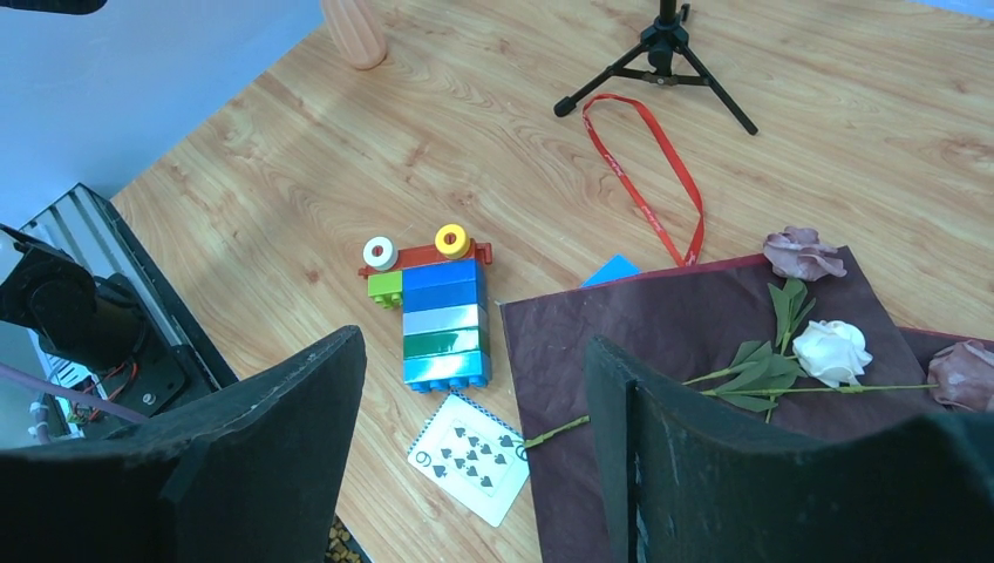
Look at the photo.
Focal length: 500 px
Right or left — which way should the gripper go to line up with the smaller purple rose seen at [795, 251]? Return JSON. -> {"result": "right"}
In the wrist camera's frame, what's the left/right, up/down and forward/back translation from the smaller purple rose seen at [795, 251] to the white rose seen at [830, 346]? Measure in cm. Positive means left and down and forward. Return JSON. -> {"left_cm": 0, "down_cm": 6, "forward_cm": -4}
